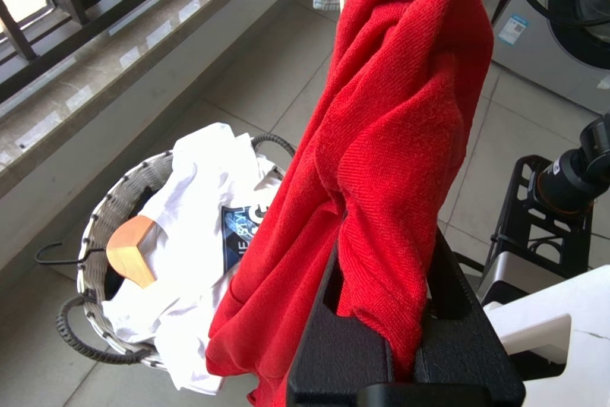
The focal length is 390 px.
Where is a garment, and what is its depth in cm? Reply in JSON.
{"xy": [158, 314], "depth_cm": 55.2}
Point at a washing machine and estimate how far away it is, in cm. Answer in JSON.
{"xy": [578, 75], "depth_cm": 135.3}
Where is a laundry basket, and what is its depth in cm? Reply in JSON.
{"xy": [148, 174], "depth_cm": 66.3}
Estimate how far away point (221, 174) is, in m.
0.656
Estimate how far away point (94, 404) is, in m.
0.764
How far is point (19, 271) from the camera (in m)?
0.807
